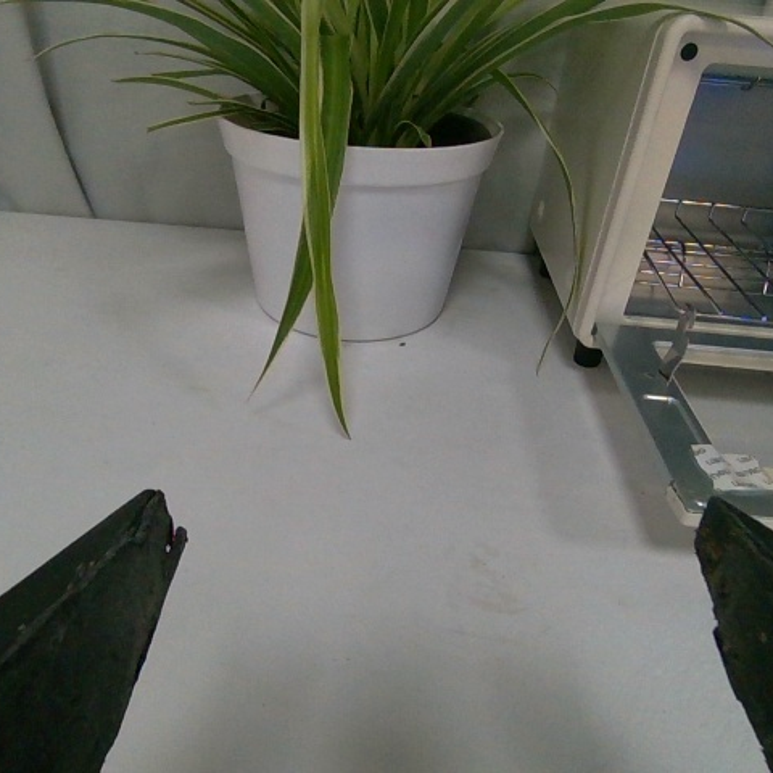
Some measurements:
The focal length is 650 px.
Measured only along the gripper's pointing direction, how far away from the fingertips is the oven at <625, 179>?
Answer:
0.264m
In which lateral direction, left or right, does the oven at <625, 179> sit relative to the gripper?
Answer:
right
